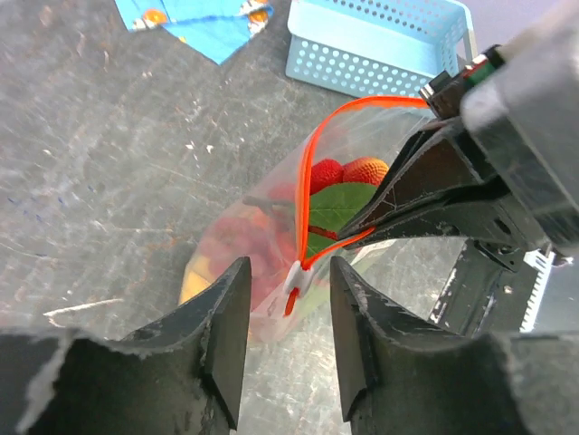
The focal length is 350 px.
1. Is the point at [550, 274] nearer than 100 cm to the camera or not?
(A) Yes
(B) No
A
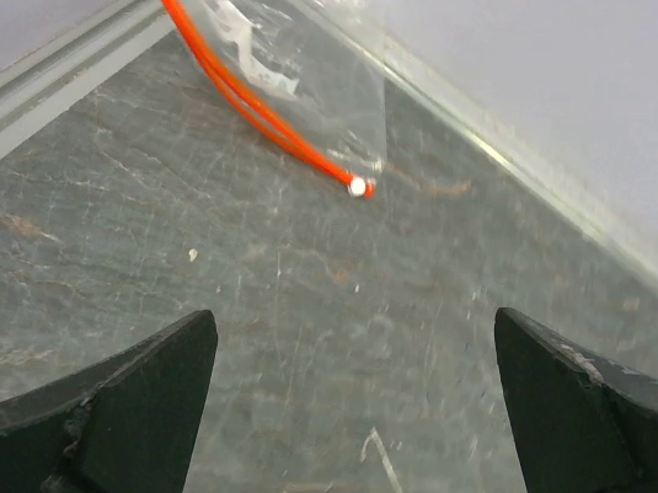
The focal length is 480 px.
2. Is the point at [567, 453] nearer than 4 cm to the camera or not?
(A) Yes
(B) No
B
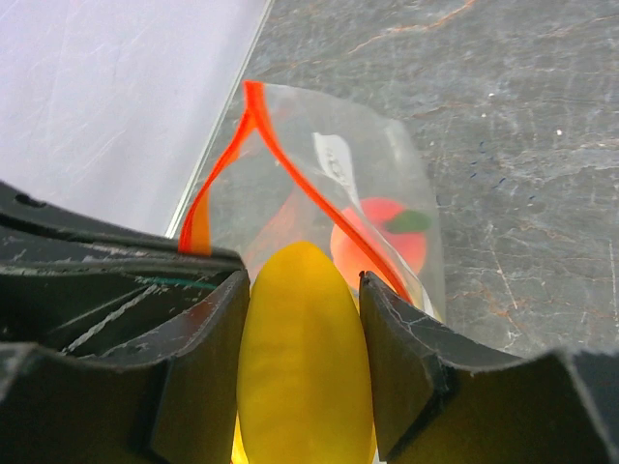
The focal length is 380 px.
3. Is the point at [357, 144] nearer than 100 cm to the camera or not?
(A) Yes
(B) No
A
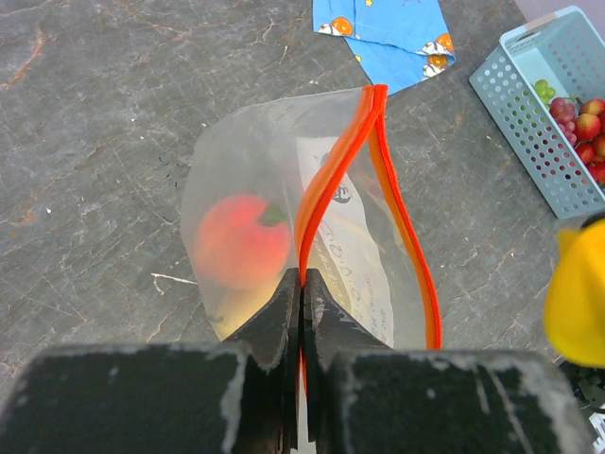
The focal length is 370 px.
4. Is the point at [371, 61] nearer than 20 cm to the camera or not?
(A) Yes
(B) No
B
